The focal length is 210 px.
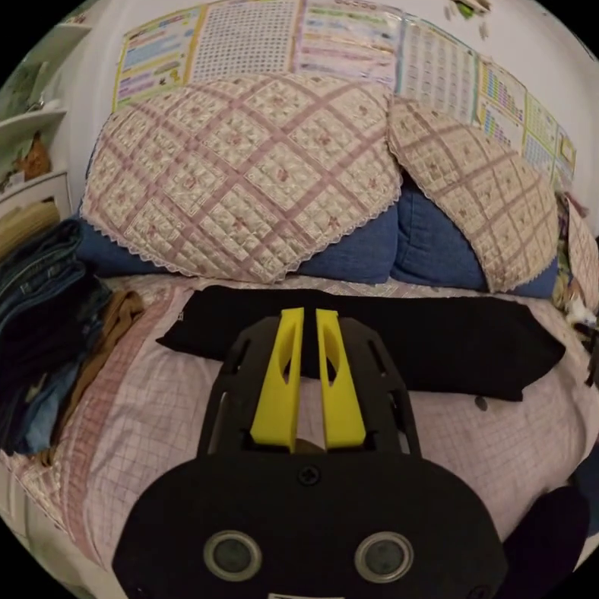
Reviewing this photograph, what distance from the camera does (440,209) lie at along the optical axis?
68.4cm

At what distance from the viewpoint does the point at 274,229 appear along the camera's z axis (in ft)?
2.121

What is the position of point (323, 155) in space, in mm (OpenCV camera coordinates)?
(73, -475, 616)

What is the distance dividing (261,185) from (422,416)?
749mm

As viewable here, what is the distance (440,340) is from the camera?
0.538 metres

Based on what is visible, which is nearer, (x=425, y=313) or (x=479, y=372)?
(x=479, y=372)

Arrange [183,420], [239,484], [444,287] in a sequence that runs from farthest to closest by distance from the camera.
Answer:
[444,287], [183,420], [239,484]

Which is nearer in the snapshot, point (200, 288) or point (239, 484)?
point (239, 484)

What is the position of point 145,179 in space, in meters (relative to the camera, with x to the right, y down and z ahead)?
(-0.562, -0.439, 0.596)

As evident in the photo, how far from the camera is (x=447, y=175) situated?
0.648 meters

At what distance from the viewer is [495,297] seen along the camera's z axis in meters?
0.781

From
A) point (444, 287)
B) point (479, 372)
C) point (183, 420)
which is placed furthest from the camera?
point (444, 287)

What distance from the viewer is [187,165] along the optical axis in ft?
1.945

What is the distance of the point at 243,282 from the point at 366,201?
496mm

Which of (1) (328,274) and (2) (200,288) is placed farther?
(1) (328,274)

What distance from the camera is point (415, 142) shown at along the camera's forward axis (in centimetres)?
63.9

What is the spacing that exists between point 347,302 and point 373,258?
209 millimetres

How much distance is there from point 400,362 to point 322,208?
1.657 feet

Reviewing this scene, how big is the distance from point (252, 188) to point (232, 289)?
325 millimetres

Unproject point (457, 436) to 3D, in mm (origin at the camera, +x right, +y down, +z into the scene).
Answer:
(327, 282, 309)

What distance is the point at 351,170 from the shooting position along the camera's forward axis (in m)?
0.637

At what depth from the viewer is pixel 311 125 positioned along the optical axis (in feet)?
1.929

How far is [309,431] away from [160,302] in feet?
1.933
